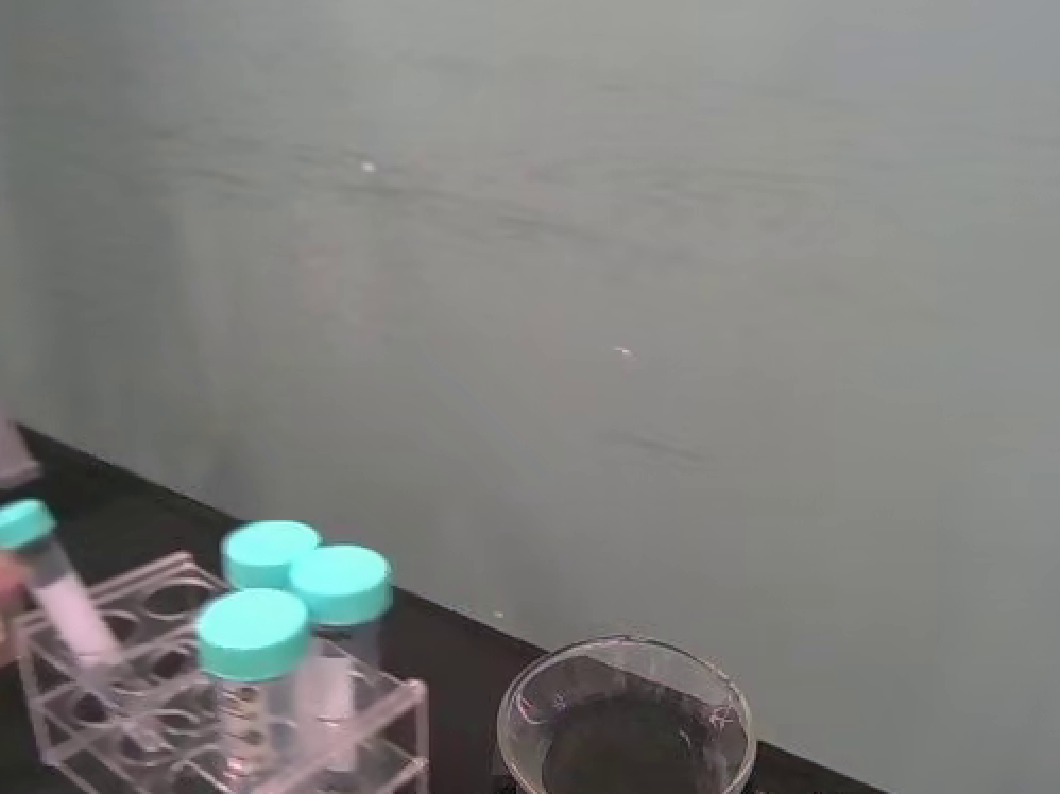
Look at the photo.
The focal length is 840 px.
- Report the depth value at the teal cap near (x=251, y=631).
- 0.261 m
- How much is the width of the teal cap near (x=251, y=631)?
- 0.033 m
